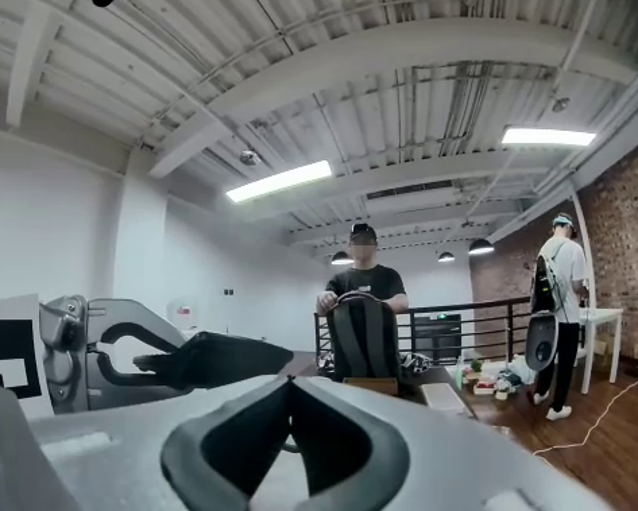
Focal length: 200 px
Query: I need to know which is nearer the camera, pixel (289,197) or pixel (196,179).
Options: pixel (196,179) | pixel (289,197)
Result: pixel (196,179)
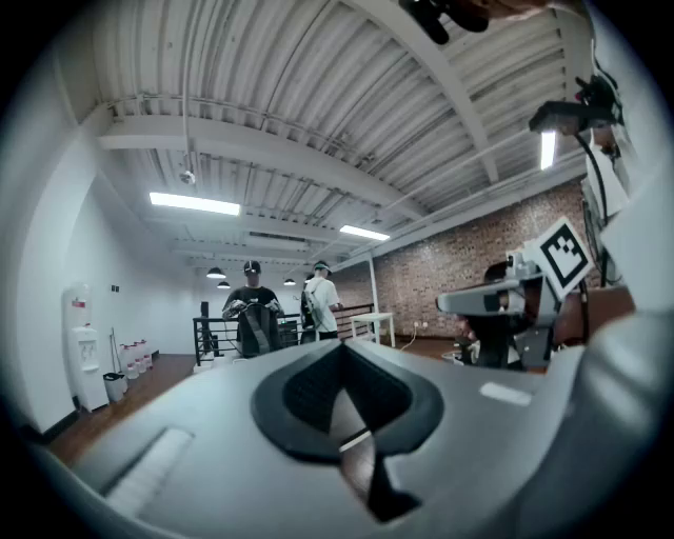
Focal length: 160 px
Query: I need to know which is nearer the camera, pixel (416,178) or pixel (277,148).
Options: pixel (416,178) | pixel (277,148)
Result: pixel (277,148)
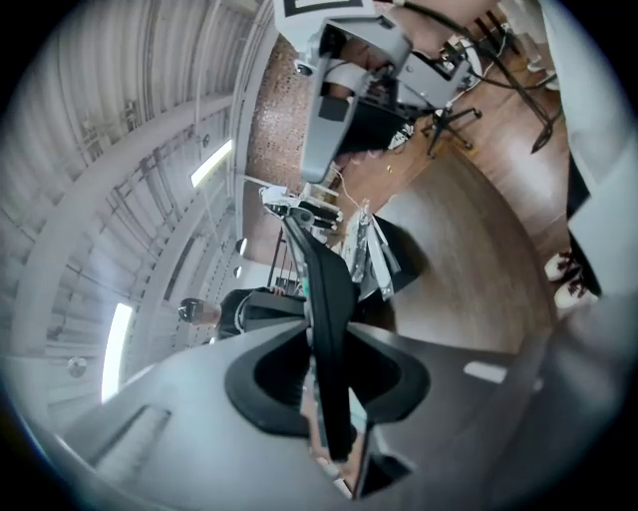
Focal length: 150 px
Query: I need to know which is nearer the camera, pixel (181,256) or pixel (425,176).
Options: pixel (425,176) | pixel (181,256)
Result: pixel (425,176)
